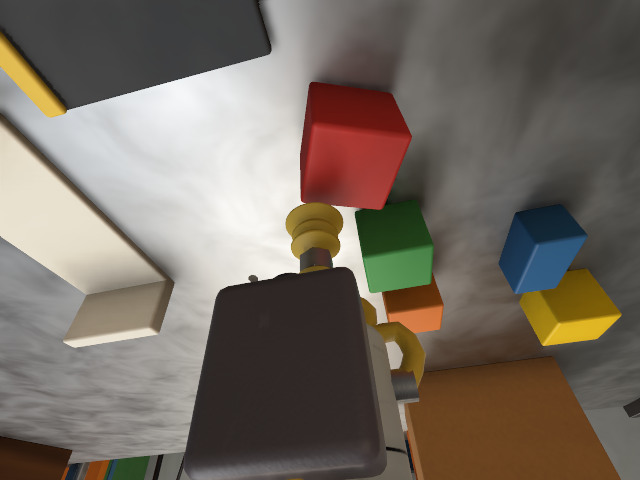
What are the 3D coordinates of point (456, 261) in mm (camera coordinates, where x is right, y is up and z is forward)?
(109, -17, 251)

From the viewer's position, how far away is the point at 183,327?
309mm

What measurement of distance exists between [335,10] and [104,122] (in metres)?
0.119

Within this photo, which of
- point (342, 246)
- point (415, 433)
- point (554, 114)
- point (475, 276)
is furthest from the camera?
point (415, 433)

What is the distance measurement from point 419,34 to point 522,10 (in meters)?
0.041

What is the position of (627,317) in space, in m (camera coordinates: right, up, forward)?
(0.335, -0.084, 0.342)

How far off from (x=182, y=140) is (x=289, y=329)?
0.454 feet

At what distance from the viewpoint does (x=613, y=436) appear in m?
3.803

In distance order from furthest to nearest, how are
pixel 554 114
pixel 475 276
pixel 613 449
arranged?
pixel 613 449 > pixel 475 276 > pixel 554 114

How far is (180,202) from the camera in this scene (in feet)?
0.628

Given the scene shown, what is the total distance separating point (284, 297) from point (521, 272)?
0.696 feet

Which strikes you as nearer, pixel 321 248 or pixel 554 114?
pixel 321 248

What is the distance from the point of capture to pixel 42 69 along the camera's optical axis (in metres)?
0.128

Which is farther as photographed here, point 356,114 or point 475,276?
point 475,276

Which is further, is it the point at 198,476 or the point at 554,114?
the point at 554,114

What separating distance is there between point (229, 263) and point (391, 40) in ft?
0.580

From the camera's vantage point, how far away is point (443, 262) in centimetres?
25.1

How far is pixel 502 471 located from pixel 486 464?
0.016 metres

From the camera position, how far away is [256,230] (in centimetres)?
21.3

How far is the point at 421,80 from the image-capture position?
145 millimetres

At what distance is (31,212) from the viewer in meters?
0.184

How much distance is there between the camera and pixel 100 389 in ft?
1.401

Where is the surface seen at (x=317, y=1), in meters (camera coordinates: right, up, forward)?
(-0.001, 0.092, 0.121)
